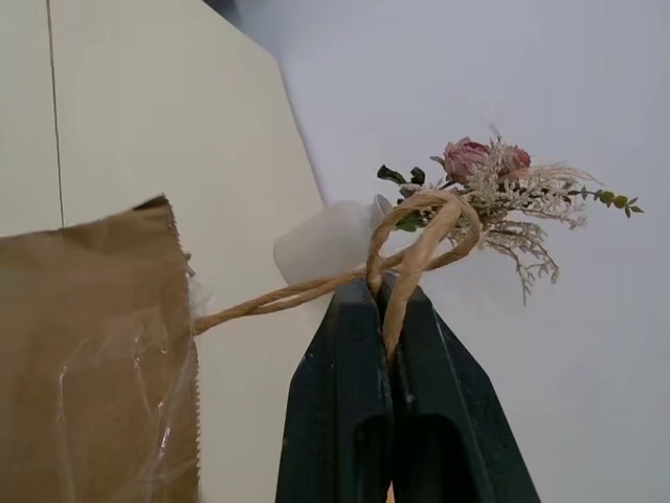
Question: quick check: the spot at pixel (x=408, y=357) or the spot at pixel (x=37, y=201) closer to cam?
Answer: The spot at pixel (x=408, y=357).

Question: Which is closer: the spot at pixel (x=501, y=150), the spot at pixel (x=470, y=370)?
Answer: The spot at pixel (x=470, y=370).

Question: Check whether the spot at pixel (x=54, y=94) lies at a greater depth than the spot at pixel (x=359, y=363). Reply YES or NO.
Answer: YES.

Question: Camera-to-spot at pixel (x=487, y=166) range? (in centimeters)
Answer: 36.5 cm.

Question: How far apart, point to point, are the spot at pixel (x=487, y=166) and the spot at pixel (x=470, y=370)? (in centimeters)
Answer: 33.4 cm.

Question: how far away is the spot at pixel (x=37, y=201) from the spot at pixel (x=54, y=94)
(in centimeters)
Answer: 11.6 cm.

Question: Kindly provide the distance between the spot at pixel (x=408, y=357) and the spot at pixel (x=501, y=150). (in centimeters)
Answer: 35.7 cm.

